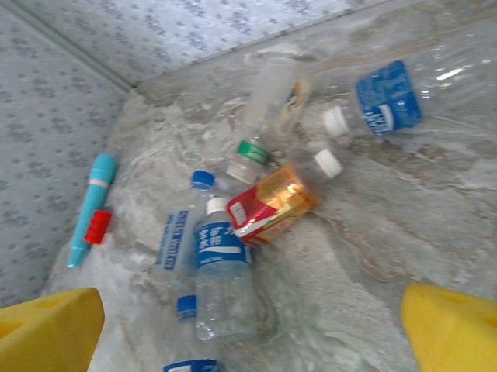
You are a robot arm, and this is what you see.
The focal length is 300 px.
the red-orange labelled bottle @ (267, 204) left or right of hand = right
